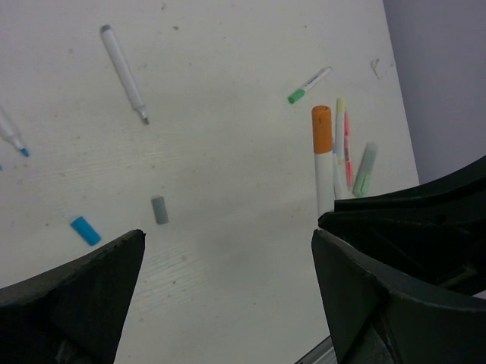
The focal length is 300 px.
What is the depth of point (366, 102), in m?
0.59
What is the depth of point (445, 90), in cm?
65.5
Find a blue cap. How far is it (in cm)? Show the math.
Pixel: (80, 224)
Edge pixels: (75, 219), (96, 243)
Size in pixels = √((96 − 75)² + (243 − 219)²) = 32 px
Real size ≈ 3.1 cm
Depth = focal length × real size ÷ size in pixels = 300 × 3.1 ÷ 32 = 29.1 cm
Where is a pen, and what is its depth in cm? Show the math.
Pixel: (112, 45)
Edge pixels: (103, 26), (147, 124)
Size in pixels = √((147 − 103)² + (124 − 26)²) = 107 px
Real size ≈ 11.4 cm
Depth = focal length × real size ÷ size in pixels = 300 × 11.4 ÷ 107 = 32.0 cm
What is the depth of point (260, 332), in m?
0.41
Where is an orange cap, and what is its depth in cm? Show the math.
Pixel: (321, 113)
Edge pixels: (321, 105), (323, 153)
Size in pixels = √((323 − 321)² + (153 − 105)²) = 48 px
Real size ≈ 3.1 cm
Depth = focal length × real size ÷ size in pixels = 300 × 3.1 ÷ 48 = 19.4 cm
